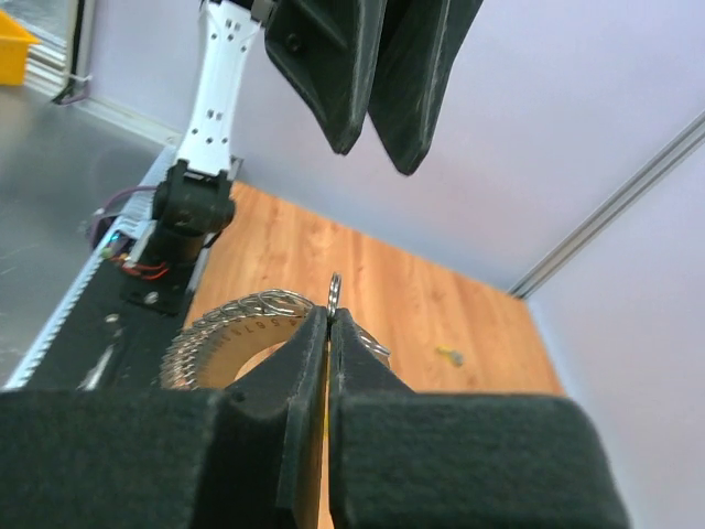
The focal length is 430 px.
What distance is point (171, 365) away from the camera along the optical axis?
6.60 inches

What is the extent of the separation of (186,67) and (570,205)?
2.612 ft

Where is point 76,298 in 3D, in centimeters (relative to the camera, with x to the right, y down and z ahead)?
(-30.6, 4.1, 47.7)

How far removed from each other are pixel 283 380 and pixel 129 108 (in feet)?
2.71

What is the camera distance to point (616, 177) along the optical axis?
2.839 ft

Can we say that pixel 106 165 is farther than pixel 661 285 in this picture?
No

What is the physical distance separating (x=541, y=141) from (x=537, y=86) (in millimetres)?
109

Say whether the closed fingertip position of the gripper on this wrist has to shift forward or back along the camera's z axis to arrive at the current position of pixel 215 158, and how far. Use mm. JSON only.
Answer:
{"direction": "forward", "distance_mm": 342}

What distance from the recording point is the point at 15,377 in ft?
1.29

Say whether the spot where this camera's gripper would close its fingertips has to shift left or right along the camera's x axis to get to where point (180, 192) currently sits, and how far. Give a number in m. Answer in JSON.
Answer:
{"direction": "left", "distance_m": 0.180}

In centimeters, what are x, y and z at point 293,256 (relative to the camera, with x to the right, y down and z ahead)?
(-9.3, -0.9, 71.7)

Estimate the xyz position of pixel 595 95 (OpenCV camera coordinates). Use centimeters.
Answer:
(44.0, -29.8, 75.8)

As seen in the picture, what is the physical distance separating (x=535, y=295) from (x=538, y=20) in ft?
1.97

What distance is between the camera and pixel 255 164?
2.741 feet

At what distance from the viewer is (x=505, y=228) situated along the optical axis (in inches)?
37.22

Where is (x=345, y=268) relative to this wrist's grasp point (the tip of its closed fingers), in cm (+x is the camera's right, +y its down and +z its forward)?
(0.0, -0.8, 61.7)

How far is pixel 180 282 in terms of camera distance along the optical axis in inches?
21.83

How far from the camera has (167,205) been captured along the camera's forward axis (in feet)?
1.54

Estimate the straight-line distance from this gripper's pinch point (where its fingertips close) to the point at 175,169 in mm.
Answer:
391

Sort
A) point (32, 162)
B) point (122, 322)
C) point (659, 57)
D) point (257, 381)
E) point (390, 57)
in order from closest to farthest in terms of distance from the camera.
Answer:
point (257, 381), point (390, 57), point (122, 322), point (32, 162), point (659, 57)

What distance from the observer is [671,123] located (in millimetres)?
794

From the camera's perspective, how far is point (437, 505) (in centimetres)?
2.9

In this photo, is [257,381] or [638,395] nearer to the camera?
[257,381]

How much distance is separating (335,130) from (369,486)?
128 mm

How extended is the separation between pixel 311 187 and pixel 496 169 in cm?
37.2

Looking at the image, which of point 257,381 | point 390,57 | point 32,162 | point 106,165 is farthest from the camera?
point 106,165

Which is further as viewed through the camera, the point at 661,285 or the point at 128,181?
the point at 661,285
